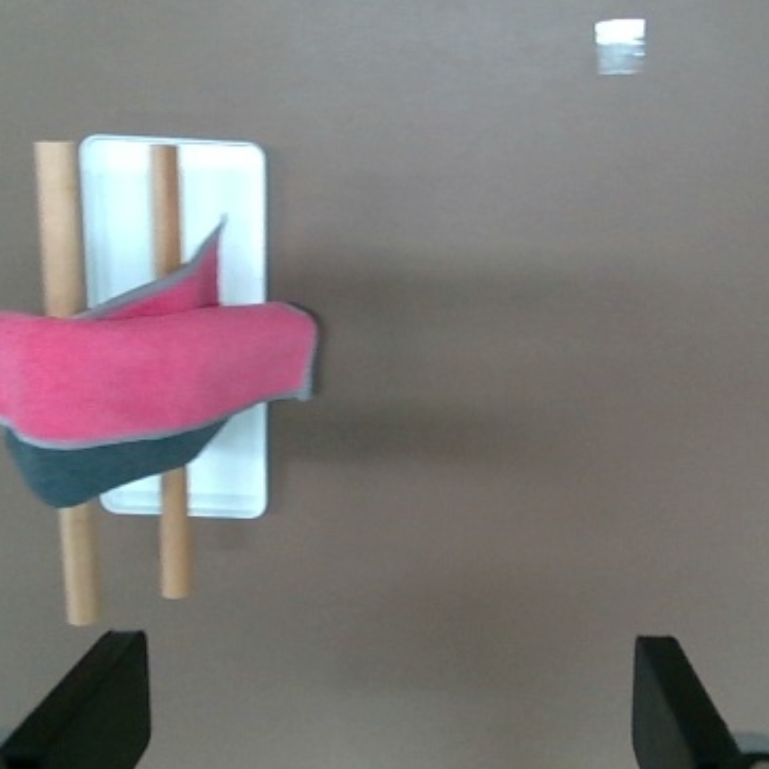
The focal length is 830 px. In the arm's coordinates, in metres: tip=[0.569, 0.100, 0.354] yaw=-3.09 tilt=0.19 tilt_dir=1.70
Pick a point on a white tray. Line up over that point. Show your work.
White tray: at (219, 171)
Going straight down, the gripper lands at: (420, 280)
Gap right in the image ≈ -0.118 m
Gap up in the image ≈ 0.069 m
Image right, in the arm's axes = (cos(yaw), sin(yaw)) = (cos(-3.09), sin(-3.09)) = (-0.999, -0.052)
Image up, in the arm's axes = (-sin(yaw), cos(yaw)) = (0.052, -0.999)
Move = gap right × image right + gap up × image up = -0.118 × (-0.999, -0.052) + 0.069 × (0.052, -0.999) = (0.121, -0.063) m
New position = tip + move = (0.569, 0.100) + (0.121, -0.063) = (0.690, 0.037) m
Length of the move = √(0.121² + (-0.063)²) = 0.136 m
Lined up already (within 0.02 m)? 0.136 ≥ 0.02, so no
